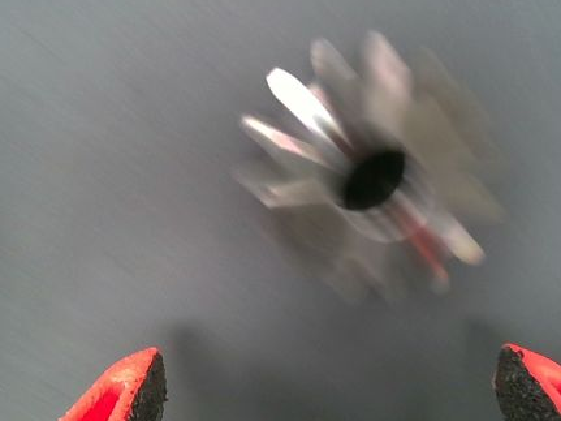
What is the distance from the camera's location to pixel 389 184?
0.11 meters

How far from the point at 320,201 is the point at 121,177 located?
0.04 metres

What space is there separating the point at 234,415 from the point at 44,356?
48 mm

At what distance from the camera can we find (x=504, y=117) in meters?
0.11

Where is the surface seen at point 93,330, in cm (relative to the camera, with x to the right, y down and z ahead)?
(-4.4, 2.8, 11.6)

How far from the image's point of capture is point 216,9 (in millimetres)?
100

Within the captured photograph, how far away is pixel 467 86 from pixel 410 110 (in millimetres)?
13

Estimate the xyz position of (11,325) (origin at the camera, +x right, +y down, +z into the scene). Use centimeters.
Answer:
(-6.3, 2.7, 11.5)

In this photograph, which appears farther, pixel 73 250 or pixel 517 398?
pixel 73 250

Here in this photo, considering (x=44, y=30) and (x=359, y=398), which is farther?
(x=359, y=398)

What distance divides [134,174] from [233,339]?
0.04 m

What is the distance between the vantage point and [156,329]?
0.381 feet

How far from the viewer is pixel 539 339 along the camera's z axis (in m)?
0.12

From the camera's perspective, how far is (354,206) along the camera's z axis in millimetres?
108

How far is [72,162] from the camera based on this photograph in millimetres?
107

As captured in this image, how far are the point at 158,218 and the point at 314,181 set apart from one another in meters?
0.04

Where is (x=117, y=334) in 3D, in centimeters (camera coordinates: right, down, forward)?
(-3.8, 2.9, 11.6)

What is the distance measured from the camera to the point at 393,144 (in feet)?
0.34

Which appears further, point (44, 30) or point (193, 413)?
point (193, 413)

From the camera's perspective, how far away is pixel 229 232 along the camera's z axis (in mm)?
110

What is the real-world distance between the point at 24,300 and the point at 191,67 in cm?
6.5
